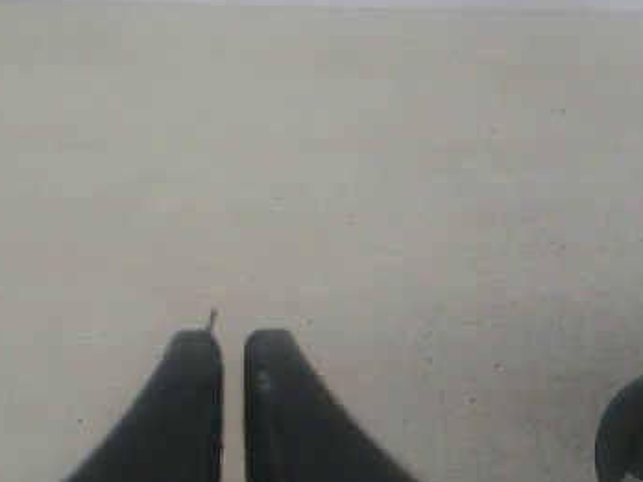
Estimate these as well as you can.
The camera sees the spot at pixel 366,252 at a depth of 0.436 meters.
The camera sees the spot at pixel 60,2 at a depth of 0.622 meters.
The camera sees the spot at pixel 178,313 at a depth of 0.386 meters.
The camera sees the spot at pixel 261,222 at a depth of 0.444 meters.
The camera sees the spot at pixel 560,13 at a depth of 0.669 meters.
